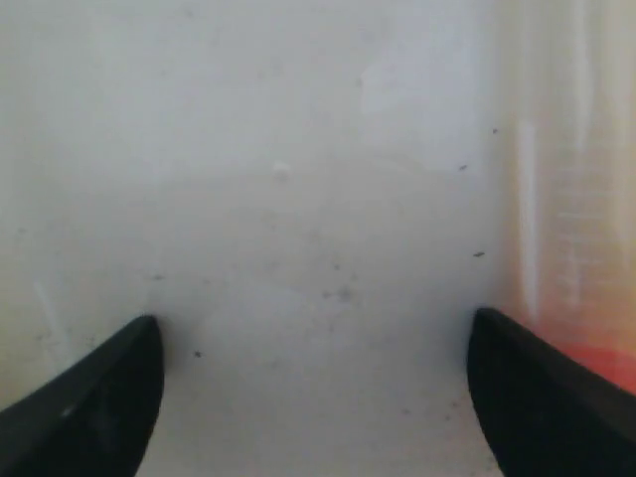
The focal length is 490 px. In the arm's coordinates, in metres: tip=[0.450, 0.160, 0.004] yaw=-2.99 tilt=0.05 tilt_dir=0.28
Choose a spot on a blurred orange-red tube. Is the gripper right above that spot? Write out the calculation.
Blurred orange-red tube: at (580, 328)
Going straight down, the gripper lands at: (314, 339)
Offset right in the image ≈ 0.062 m
Offset up in the image ≈ 0.009 m
Image right, in the arm's axes = (cos(yaw), sin(yaw)) = (cos(-2.99), sin(-2.99)) = (-0.989, -0.151)
Image up, in the arm's axes = (-sin(yaw), cos(yaw)) = (0.151, -0.989)
Move = offset right * image right + offset up * image up = 0.062 * (-0.989, -0.151) + 0.009 * (0.151, -0.989) = (-0.060, -0.018) m
New position = tip + move = (0.450, 0.160) + (-0.060, -0.018) = (0.390, 0.142) m
Distance to move = sqrt((-0.060)^2 + (-0.018)^2) = 0.063 m
Lined up (within 0.02 m)? 0.063 >= 0.02, so no
